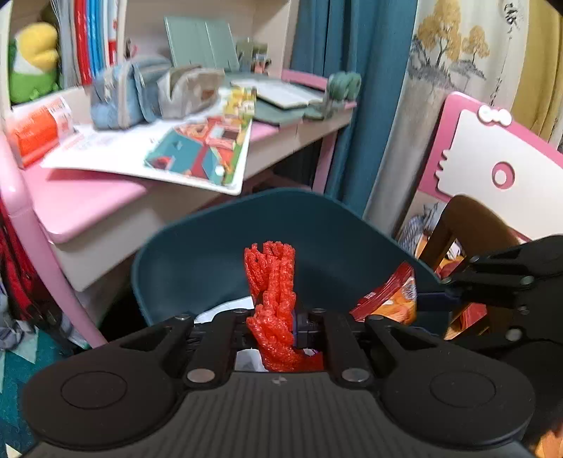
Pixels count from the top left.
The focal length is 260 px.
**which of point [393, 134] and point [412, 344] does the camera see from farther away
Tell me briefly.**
Farther: point [393, 134]

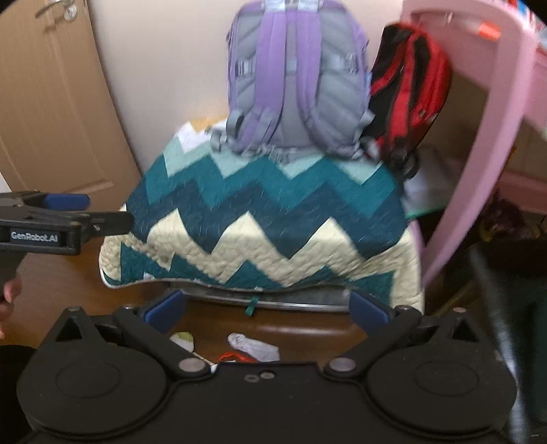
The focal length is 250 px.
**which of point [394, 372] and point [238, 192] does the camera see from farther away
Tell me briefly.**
Farther: point [238, 192]

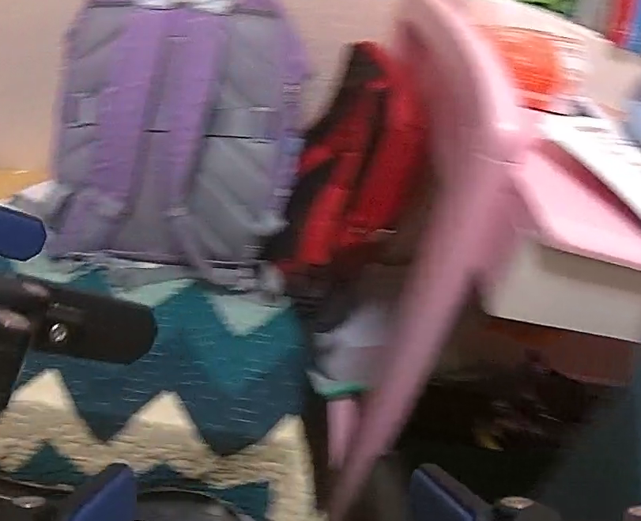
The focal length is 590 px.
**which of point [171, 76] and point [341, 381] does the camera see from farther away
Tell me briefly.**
Farther: point [341, 381]

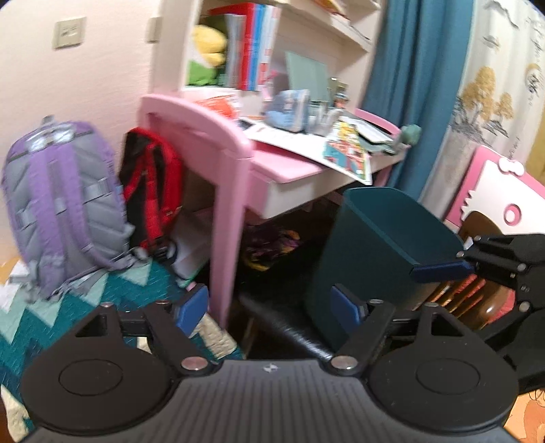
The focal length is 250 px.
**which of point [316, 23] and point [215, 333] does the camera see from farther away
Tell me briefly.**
Farther: point [316, 23]

